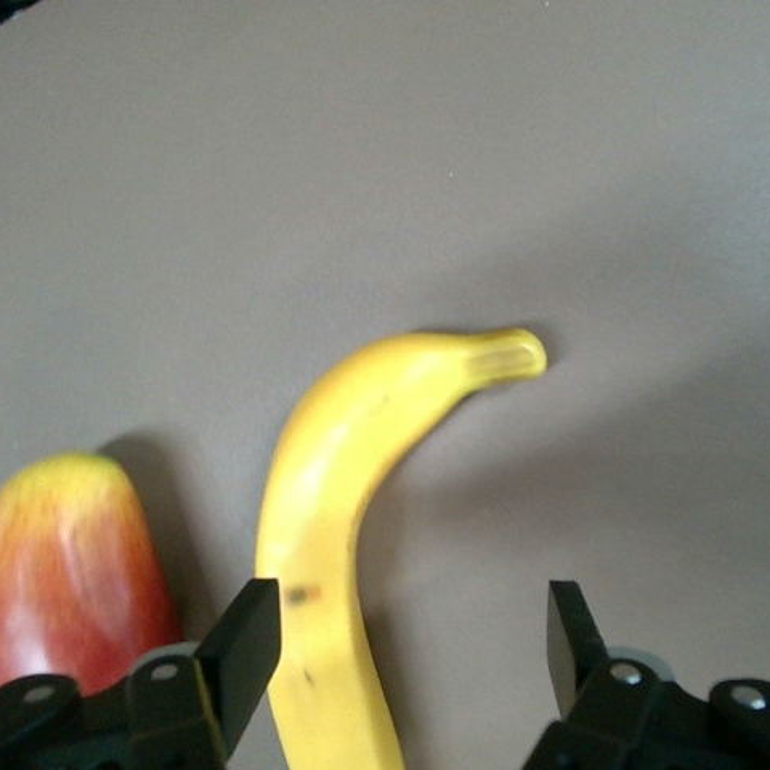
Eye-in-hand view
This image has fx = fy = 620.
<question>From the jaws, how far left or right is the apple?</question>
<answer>left by 111 mm</answer>
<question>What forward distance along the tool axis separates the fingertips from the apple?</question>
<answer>28 mm</answer>
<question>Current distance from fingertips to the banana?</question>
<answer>66 mm</answer>
